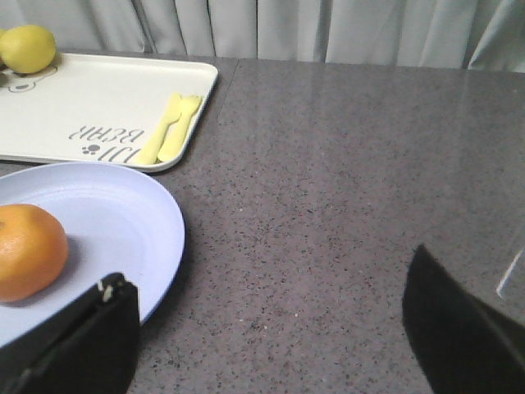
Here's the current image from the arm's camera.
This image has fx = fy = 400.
Is the plate at <123, 222> right of the gripper or left of it?
left

distance from camera to the orange at <34, 240>, in mm?
298 mm

The orange at <34, 240>: left or right of the hand?
left

Going 300 mm along the direction the fingers point: short of the plate at <123, 222> still?
no

